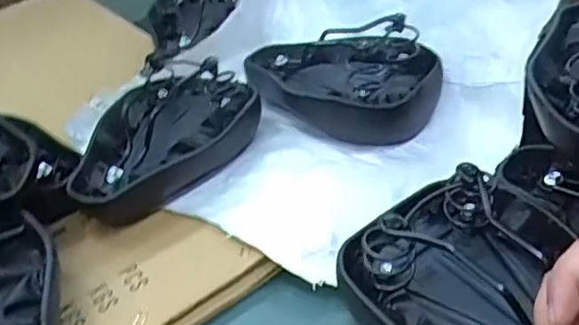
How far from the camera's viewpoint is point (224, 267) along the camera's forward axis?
580 millimetres

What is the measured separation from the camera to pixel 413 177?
0.700m

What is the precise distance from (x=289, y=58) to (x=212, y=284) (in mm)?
359

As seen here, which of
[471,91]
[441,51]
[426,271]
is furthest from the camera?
[441,51]

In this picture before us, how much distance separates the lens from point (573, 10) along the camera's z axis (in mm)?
612

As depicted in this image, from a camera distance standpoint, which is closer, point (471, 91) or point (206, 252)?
point (206, 252)

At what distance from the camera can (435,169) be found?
2.456ft

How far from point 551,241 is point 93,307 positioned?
43.2cm

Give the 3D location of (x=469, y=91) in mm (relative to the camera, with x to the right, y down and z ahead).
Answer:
(230, -90, 741)

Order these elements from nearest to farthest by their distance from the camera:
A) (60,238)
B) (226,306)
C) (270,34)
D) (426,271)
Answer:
(426,271), (226,306), (60,238), (270,34)

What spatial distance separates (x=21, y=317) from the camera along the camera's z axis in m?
0.495

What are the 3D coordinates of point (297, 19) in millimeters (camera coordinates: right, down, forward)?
(14, -273, 1103)

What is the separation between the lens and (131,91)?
735mm

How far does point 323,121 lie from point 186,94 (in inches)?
7.79

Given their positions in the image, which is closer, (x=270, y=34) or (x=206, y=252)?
(x=206, y=252)

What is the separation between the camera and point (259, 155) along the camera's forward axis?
0.725 m

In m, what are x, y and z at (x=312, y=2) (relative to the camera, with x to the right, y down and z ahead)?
(0.040, -0.284, 1.027)

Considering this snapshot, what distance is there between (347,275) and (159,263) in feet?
0.668

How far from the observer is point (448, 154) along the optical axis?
29.04 inches

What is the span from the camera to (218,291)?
22.40 inches

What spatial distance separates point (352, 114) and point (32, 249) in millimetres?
370

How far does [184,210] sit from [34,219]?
0.155 meters
